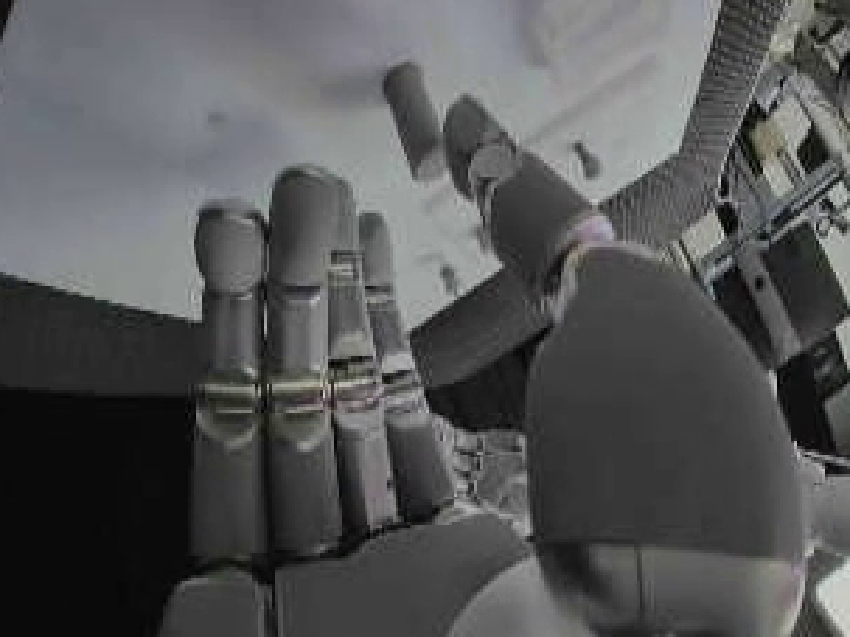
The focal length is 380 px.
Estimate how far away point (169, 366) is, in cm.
23.8
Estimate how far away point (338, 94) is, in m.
0.131
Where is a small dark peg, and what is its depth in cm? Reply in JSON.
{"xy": [410, 113], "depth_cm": 12.9}
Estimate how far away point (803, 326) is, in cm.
101.8
